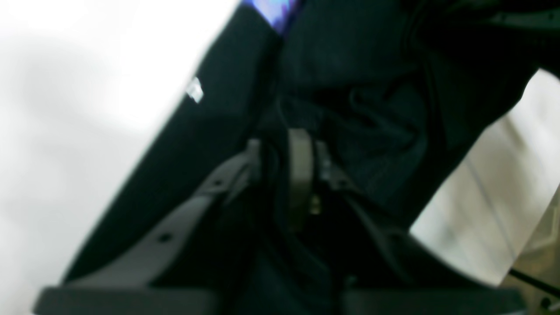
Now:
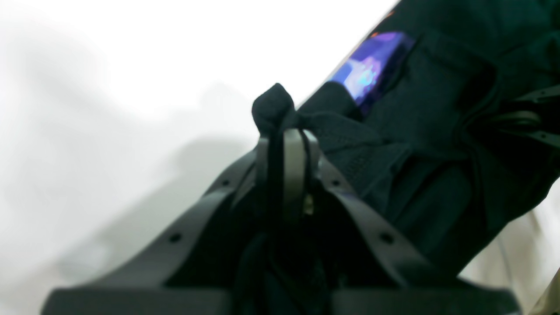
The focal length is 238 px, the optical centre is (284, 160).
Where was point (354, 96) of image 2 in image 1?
[271, 20]
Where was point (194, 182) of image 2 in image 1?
[103, 154]
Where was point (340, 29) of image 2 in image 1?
out of view
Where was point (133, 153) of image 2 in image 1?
[27, 133]
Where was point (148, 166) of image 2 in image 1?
[47, 145]
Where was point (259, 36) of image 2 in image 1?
out of view
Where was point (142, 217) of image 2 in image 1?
[55, 202]
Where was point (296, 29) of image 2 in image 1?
out of view
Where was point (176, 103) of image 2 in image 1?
[61, 66]
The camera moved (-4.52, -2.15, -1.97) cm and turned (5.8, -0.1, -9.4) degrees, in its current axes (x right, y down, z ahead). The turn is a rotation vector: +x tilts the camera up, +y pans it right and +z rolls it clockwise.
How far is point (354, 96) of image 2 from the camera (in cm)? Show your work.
Match in image 1: (271, 20)
Lens distortion: small
Without the rotation = (271, 20) rotated by (-5.8, 0.1, 9.4) degrees = (292, 50)
Shift in x = 292 − 354 = -62 px
Pixels from centre = 292 − 284 = 8 px
Depth = (focal length × move right − pixels from centre × move ahead) ÷ shift = (238 × (-4.52) − 8 × (-1.97)) ÷ (-62) = (-1075.76 − (-15.76)) ÷ (-62) = -1060 ÷ (-62) = 17.1 cm
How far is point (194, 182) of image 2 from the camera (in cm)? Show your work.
Match in image 1: (103, 154)
Lens distortion: small
Without the rotation = (103, 154) rotated by (-5.8, 0.1, 9.4) degrees = (106, 149)
Shift in x = 106 − 194 = -88 px
Pixels from centre = 106 − 284 = -178 px
Depth = (focal length × move right − pixels from centre × move ahead) ÷ shift = (238 × (-4.52) − (-178) × (-1.97)) ÷ (-88) = (-1075.76 − 350.66) ÷ (-88) = -1426.42 ÷ (-88) = 16.2 cm
